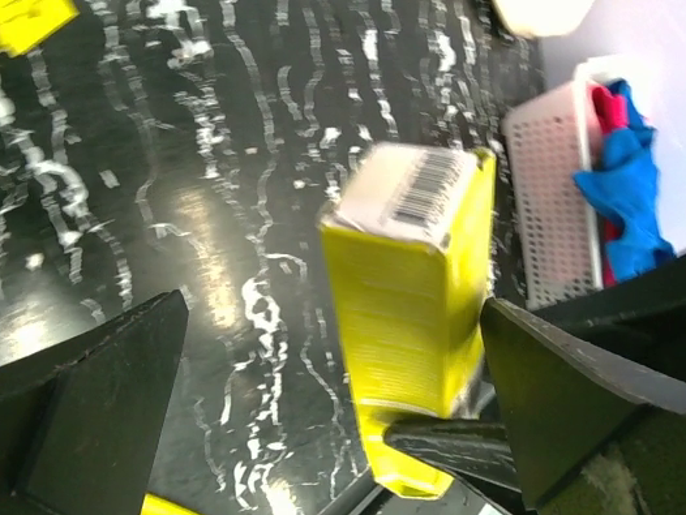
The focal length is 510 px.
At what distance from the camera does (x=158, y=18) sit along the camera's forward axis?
0.997 feet

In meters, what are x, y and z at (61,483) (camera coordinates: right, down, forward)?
(-0.046, 0.037, 0.083)

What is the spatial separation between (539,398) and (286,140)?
0.307 meters

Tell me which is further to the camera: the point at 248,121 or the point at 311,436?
the point at 311,436

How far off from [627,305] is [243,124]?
0.881 feet

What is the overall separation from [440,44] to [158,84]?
1.078 feet

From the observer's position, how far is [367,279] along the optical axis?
0.424 feet

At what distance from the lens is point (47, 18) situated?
217 mm

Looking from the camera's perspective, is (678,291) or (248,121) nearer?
(678,291)

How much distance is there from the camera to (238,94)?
346mm

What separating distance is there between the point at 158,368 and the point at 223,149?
0.239 meters

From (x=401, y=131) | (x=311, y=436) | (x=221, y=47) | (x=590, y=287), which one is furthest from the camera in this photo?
(x=590, y=287)

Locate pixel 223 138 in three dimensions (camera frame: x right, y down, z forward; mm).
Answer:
(-80, -80, 339)

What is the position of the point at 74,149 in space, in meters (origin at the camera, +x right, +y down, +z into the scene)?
(-0.145, -0.059, 0.272)

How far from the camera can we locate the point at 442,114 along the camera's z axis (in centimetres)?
53.0

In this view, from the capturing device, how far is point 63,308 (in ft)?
0.887

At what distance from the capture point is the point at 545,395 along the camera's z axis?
0.105 meters

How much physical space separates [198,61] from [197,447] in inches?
9.83

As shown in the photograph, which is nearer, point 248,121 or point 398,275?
point 398,275

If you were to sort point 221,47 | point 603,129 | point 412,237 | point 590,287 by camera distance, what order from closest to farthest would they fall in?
1. point 412,237
2. point 221,47
3. point 603,129
4. point 590,287

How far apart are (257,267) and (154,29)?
0.167m

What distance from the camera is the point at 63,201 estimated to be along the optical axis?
0.269 metres

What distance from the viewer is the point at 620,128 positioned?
52.5 centimetres
